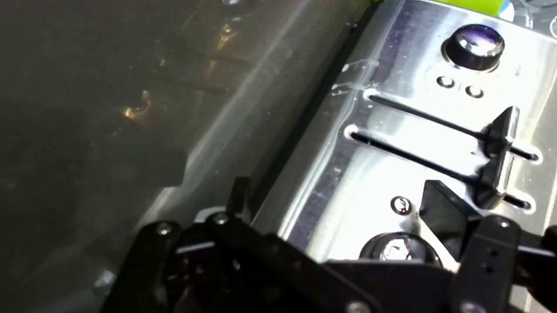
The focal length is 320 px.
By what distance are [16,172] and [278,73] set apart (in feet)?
0.477

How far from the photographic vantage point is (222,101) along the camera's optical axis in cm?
15.5

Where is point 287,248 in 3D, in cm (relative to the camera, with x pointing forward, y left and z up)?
(9.2, -0.2, -2.6)

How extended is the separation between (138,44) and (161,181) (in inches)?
2.26

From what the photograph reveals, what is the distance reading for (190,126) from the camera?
141mm

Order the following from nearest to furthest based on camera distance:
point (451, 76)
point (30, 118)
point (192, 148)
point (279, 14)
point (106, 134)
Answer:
point (30, 118), point (106, 134), point (192, 148), point (279, 14), point (451, 76)

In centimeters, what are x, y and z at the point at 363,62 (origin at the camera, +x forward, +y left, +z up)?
(24.2, -6.4, 7.2)

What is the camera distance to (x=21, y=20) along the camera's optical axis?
2.89 inches

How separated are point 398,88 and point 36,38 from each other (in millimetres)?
206

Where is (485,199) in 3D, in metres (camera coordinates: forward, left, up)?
(0.172, -0.111, -0.023)

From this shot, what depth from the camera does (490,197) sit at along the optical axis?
0.169 meters

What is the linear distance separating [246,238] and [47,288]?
68 millimetres

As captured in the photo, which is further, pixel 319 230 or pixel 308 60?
pixel 308 60

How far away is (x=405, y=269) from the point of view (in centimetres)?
9.3

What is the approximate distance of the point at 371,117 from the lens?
0.214 metres

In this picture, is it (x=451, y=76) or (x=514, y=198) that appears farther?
(x=451, y=76)

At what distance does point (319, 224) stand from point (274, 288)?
0.099 meters

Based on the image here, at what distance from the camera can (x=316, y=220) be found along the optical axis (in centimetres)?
18.0

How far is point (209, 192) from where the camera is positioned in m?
0.174

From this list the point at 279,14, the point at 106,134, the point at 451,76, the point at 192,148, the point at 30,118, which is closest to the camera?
the point at 30,118

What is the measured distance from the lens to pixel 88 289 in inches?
4.76

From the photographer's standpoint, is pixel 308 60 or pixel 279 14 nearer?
pixel 279 14

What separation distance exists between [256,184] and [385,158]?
0.269 feet
